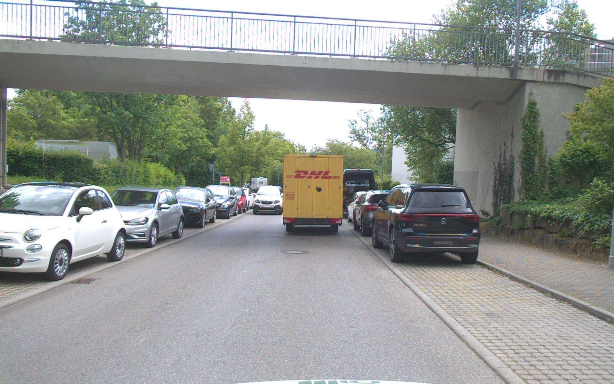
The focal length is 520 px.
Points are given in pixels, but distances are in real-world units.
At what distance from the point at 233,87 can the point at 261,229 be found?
18.1 feet

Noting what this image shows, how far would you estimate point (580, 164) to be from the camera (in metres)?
15.0

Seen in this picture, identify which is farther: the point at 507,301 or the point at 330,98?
the point at 330,98

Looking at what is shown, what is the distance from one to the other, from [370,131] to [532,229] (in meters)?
62.7

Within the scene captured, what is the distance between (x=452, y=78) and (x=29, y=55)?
1324 cm

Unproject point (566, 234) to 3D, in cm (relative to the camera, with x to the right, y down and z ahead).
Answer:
(650, 110, 1318)

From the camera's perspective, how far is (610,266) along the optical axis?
10056 millimetres

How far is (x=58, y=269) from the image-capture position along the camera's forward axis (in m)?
8.21

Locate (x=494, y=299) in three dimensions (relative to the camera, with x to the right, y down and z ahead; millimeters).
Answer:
(2543, 1466, 7207)

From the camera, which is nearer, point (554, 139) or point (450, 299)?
point (450, 299)

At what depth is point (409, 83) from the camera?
57.3 ft

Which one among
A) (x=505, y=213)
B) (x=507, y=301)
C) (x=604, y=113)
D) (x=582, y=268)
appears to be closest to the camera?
(x=507, y=301)

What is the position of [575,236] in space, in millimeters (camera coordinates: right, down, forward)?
(6587, 1124, 12899)

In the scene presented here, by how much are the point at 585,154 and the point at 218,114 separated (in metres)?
53.8

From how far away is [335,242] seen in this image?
1546 centimetres

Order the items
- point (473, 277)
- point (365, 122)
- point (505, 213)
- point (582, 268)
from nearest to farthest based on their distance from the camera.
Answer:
1. point (473, 277)
2. point (582, 268)
3. point (505, 213)
4. point (365, 122)

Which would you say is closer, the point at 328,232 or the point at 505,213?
the point at 505,213

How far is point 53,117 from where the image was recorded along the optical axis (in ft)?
181

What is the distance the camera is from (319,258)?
11829mm

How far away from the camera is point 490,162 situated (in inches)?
784

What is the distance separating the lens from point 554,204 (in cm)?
1427

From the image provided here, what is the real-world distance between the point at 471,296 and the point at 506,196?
473 inches

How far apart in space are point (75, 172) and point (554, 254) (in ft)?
67.5
